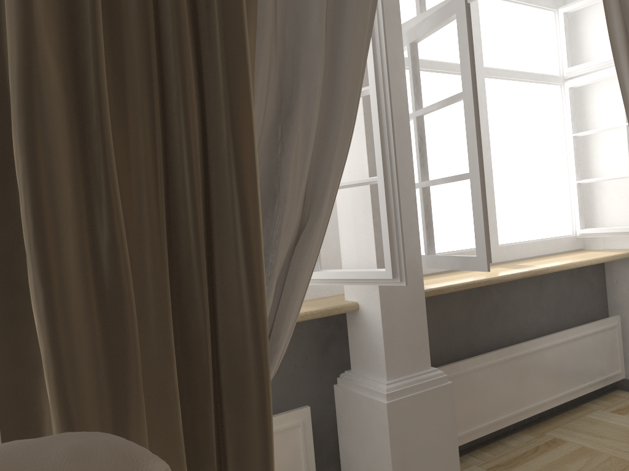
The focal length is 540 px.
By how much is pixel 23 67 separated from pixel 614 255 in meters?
2.78

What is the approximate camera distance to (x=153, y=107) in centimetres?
102

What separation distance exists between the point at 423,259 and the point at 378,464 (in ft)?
2.52

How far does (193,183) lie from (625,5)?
1.86 meters

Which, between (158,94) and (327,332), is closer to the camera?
(158,94)

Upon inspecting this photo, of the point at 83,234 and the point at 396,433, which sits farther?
the point at 396,433

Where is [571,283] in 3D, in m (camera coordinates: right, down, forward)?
(1.40, 0.26, 2.97)

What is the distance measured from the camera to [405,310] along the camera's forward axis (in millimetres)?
1853

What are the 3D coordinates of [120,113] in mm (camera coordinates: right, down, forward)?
(-347, -218, 974)

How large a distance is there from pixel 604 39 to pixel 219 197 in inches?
113

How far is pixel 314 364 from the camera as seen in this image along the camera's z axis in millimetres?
2081

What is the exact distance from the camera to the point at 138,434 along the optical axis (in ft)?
2.92

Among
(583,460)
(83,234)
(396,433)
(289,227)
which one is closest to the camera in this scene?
(83,234)

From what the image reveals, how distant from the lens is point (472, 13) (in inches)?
109

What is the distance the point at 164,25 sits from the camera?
1.04 metres

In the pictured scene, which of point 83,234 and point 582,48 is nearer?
point 83,234

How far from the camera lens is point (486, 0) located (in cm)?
290

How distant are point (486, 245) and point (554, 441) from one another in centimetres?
128

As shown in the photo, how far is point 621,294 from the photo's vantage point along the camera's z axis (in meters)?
3.07

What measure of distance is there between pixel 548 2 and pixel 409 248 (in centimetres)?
213

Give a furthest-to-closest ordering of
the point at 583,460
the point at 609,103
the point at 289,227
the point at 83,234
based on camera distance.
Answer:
the point at 609,103
the point at 583,460
the point at 289,227
the point at 83,234

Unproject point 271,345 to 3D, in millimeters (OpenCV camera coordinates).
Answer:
(-94, 239, 1179)

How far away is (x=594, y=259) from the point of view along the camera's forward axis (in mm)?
2669
